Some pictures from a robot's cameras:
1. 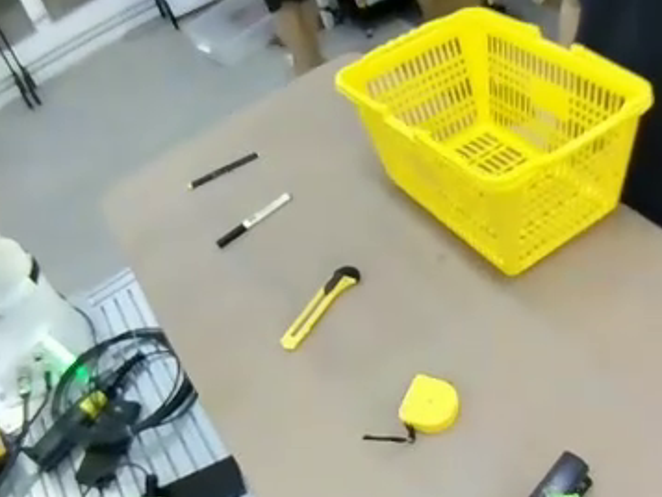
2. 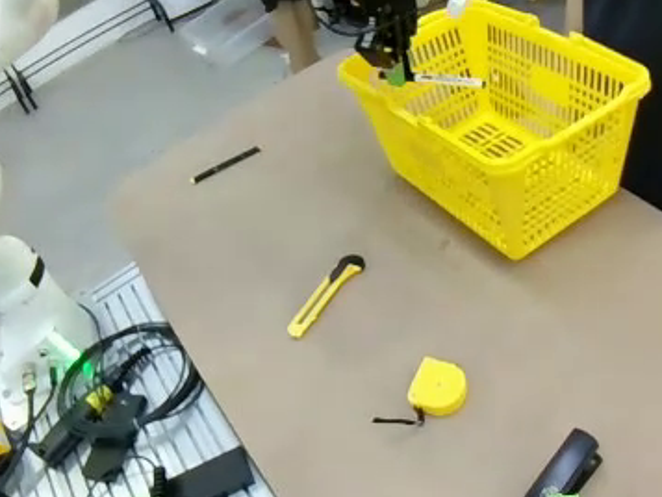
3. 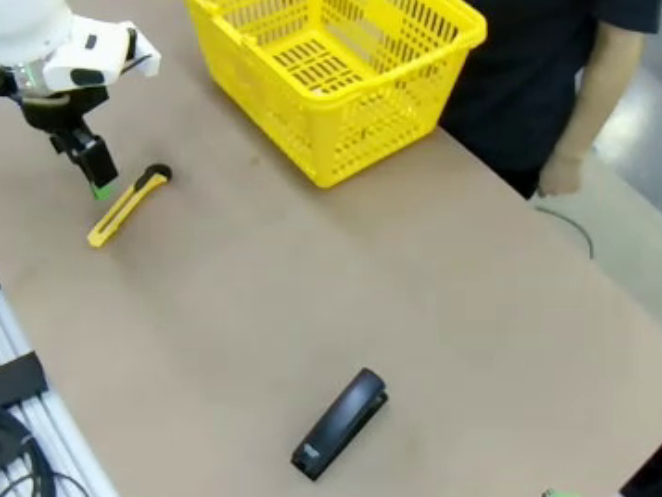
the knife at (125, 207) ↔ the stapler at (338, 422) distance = 394 millimetres
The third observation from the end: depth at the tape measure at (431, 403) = 691 millimetres
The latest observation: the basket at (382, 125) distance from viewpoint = 787 millimetres
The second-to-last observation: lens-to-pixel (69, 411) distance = 998 millimetres
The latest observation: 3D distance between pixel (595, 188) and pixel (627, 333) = 1482 millimetres
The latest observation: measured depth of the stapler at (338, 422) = 618 millimetres
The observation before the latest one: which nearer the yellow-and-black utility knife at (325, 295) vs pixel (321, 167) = The yellow-and-black utility knife at (325, 295)
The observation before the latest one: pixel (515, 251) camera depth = 791 millimetres
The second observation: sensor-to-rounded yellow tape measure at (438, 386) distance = 697 millimetres
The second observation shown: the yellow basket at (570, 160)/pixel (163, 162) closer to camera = The yellow basket at (570, 160)
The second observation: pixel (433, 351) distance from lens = 761 millimetres
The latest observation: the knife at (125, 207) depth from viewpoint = 815 millimetres
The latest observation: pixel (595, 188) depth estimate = 2085 millimetres
